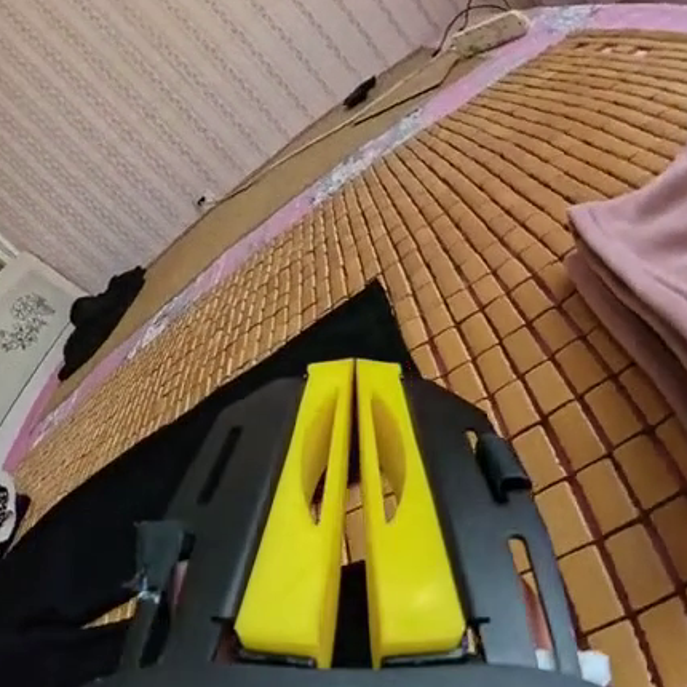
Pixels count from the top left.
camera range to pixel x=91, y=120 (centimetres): 158
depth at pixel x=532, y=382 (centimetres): 25
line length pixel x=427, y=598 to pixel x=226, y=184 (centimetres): 195
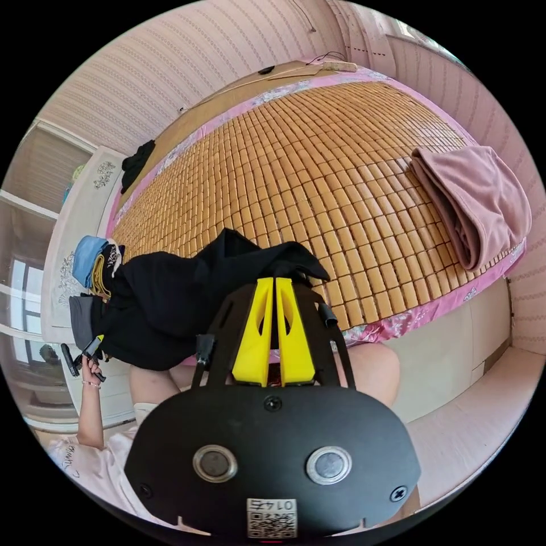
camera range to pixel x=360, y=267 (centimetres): 22
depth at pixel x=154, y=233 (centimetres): 46
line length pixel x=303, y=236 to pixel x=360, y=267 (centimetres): 11
